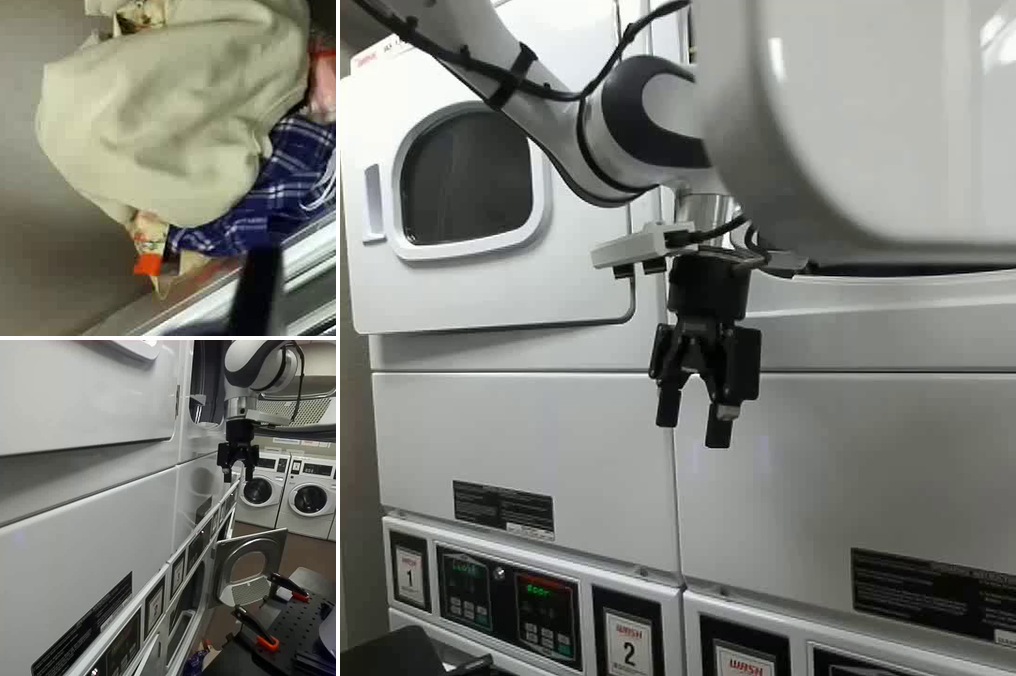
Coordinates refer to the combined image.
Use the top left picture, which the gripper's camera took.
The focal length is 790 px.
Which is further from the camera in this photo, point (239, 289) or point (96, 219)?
point (96, 219)

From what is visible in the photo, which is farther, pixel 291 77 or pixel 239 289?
pixel 291 77

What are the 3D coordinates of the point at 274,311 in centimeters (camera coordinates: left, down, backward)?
(-1.8, 2.4, -13.2)

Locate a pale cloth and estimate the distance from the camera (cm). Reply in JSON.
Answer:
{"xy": [180, 93], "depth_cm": 116.3}

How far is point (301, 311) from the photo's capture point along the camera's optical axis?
109.7cm

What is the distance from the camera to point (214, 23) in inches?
47.10

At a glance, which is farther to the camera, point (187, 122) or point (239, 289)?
point (187, 122)

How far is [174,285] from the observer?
122.5 centimetres

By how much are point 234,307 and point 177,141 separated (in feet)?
3.41

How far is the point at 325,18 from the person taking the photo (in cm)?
142.5

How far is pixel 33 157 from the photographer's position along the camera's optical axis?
1.56 metres

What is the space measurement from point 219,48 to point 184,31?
0.06 meters

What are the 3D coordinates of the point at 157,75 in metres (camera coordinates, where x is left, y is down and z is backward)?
(0.012, -0.132, -1.159)

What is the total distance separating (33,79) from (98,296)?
42.6cm

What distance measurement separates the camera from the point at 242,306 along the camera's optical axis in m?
0.13

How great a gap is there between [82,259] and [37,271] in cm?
8.9

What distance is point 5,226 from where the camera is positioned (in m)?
1.58

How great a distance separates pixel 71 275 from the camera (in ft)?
5.17

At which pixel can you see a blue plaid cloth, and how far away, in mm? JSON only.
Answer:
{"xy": [290, 181], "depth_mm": 1194}
